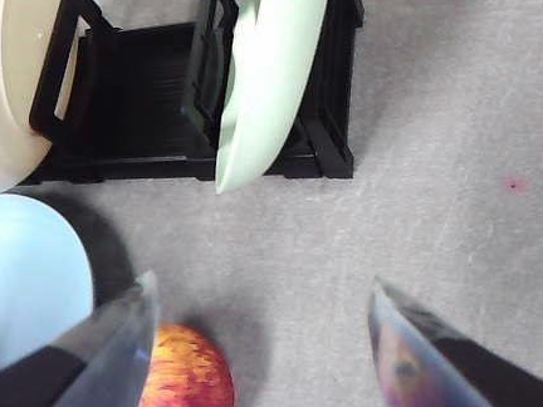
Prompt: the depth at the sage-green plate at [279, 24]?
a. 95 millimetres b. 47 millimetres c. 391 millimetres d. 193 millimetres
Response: d. 193 millimetres

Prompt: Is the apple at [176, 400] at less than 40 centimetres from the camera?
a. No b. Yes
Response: b. Yes

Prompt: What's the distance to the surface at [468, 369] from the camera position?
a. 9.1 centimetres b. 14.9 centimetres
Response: a. 9.1 centimetres

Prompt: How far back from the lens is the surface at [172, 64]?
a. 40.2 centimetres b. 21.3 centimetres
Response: a. 40.2 centimetres

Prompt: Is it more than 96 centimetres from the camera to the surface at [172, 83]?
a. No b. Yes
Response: a. No

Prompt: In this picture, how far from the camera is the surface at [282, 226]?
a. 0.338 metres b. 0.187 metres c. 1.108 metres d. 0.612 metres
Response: a. 0.338 metres

